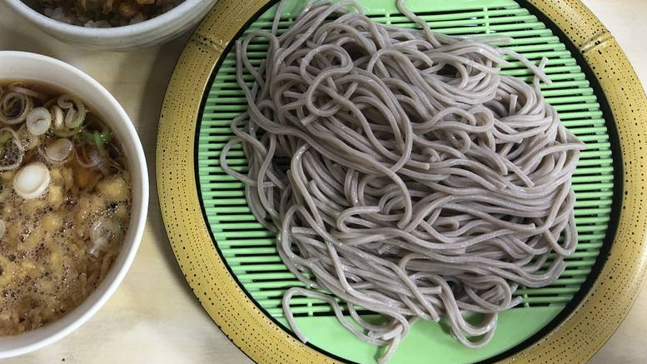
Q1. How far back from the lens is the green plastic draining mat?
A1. approx. 0.427 m

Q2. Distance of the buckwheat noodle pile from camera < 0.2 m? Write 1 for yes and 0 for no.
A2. 0

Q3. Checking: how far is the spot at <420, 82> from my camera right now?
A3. approx. 0.407 m

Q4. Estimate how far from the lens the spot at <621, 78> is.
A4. approx. 0.414 m

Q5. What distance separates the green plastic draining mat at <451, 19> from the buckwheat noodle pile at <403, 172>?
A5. approx. 0.095 m

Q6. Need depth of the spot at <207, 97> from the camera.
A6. approx. 0.415 m

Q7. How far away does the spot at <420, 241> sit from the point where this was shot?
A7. approx. 0.395 m

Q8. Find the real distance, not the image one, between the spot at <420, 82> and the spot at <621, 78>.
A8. approx. 0.111 m

